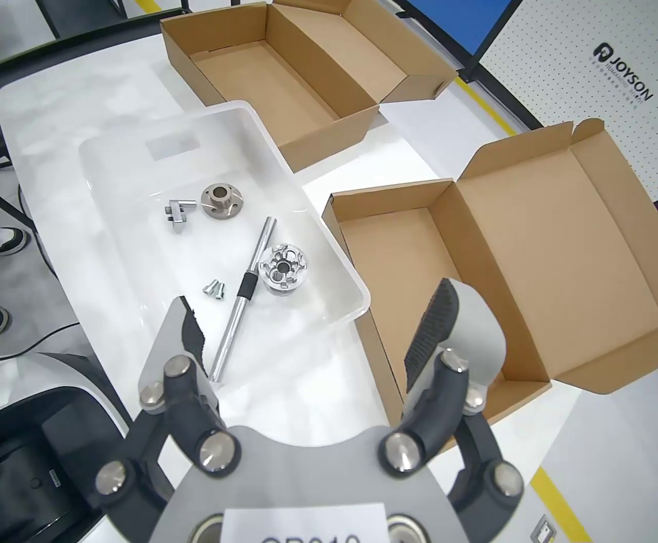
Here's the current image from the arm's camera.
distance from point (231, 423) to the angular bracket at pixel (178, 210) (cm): 26.9
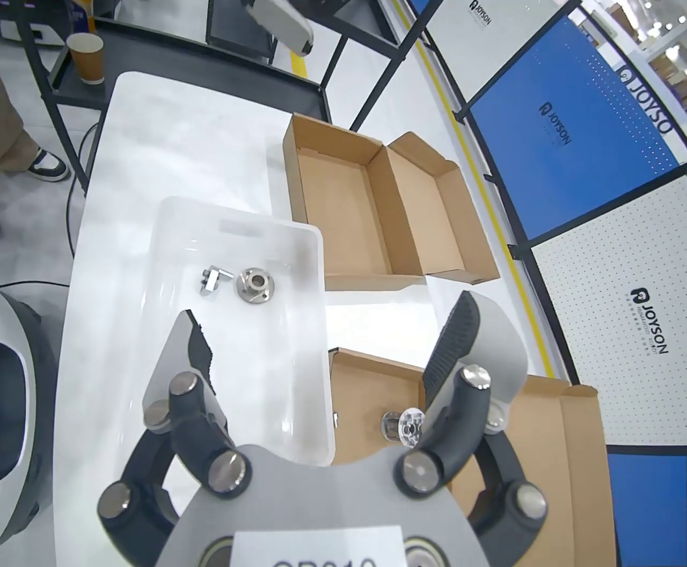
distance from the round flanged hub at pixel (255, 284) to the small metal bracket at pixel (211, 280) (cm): 6.0
